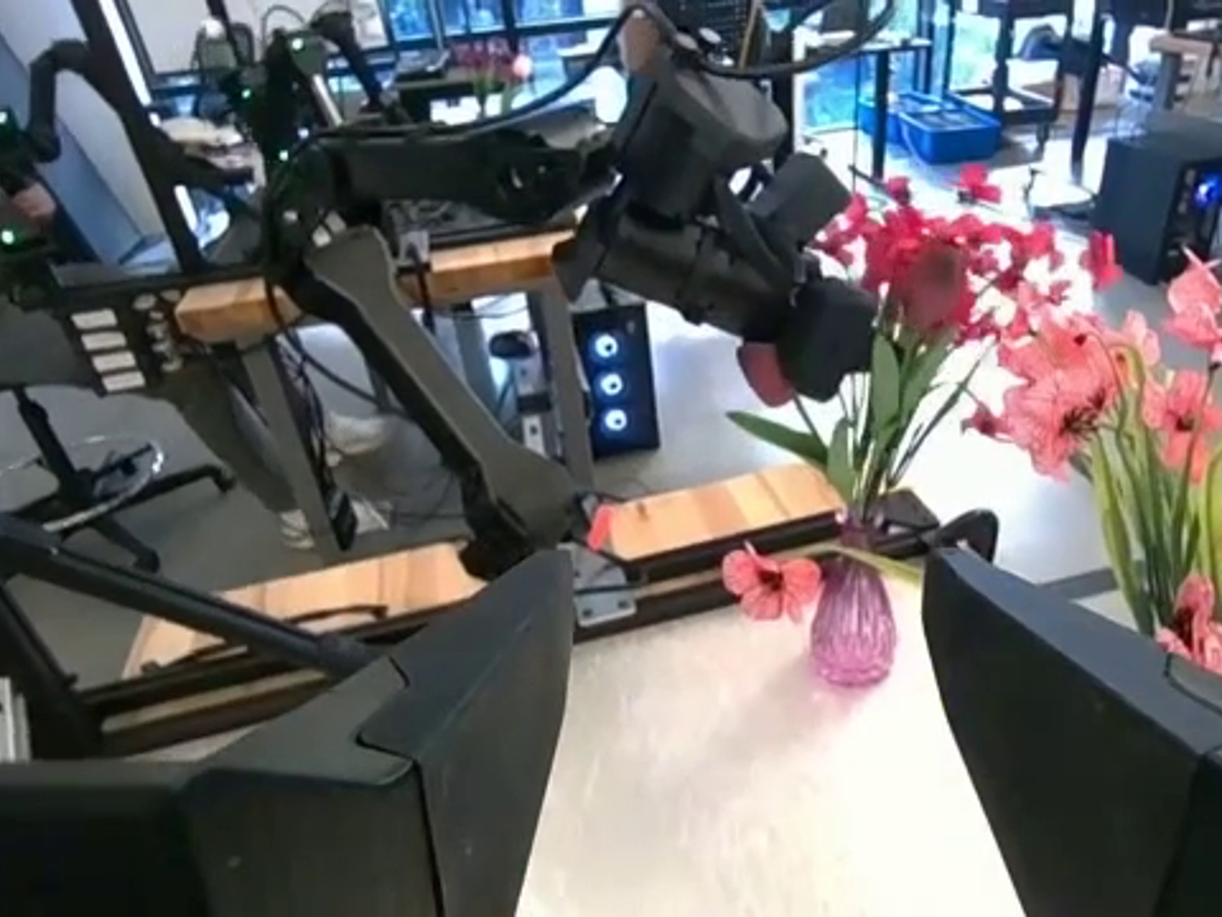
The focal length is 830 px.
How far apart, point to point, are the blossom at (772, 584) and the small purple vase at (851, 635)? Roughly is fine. Straight-line distance, the blossom at (772, 584) to the small purple vase at (851, 635): 15 inches.
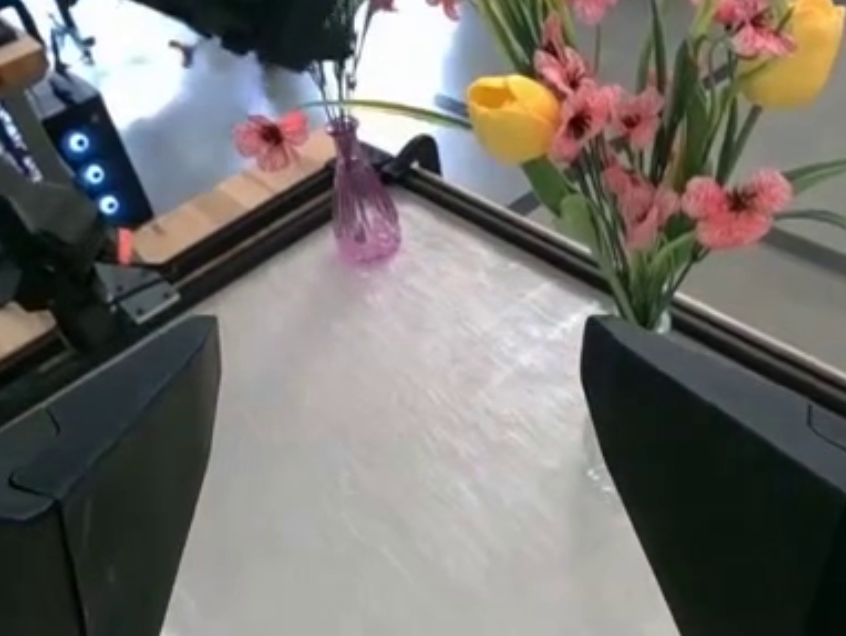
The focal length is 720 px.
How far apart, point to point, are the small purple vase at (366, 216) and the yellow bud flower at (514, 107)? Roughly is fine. Straight-line distance, the small purple vase at (366, 216) to the yellow bud flower at (514, 107): 19 inches.
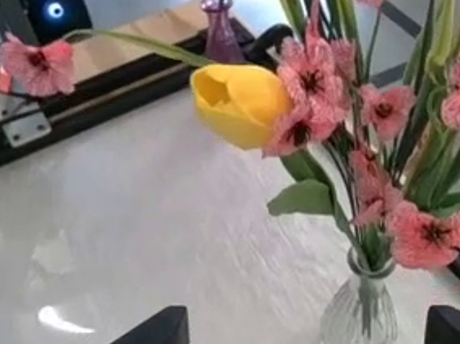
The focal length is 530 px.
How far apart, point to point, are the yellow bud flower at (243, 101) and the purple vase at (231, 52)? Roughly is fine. Straight-line distance, the yellow bud flower at (243, 101) to the purple vase at (231, 52): 18 inches.
